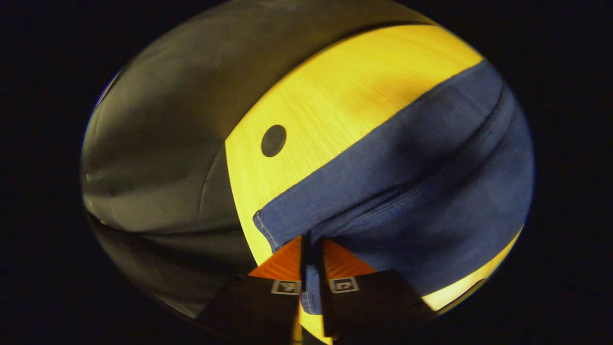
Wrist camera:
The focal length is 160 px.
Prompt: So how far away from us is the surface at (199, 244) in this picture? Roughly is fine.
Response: 42 centimetres

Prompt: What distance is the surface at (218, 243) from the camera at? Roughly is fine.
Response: 47 centimetres

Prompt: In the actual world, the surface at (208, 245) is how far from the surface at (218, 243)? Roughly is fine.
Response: 4 centimetres

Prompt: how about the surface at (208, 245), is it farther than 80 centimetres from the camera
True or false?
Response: false

